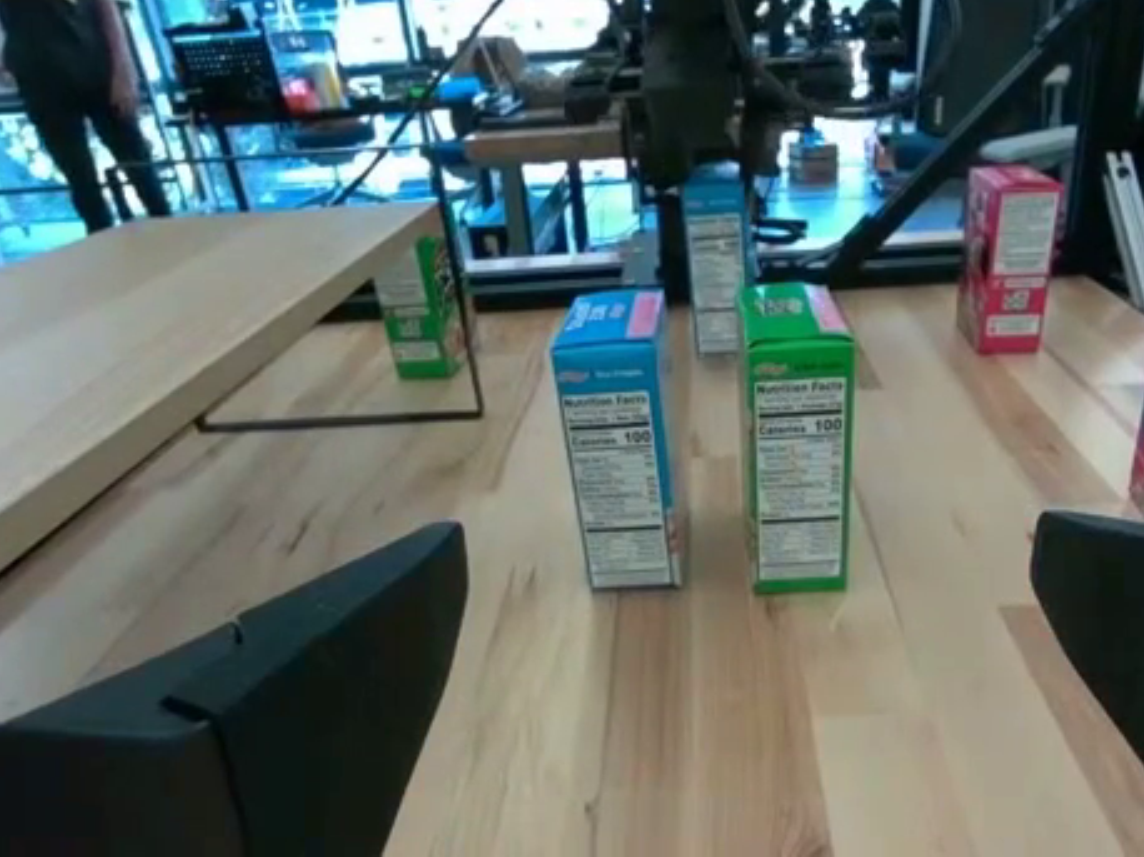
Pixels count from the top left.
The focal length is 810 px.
Operator: Assuming x increases rightward, does the green box at (795, 331) have a smaller x-coordinate than the image's centre pixel?
[A] yes
[B] no
Robot: B
Operator: In a left-right mirrored copy of this photo, which side shows the green box at (795, 331), right or left?
[A] left
[B] right
Robot: A
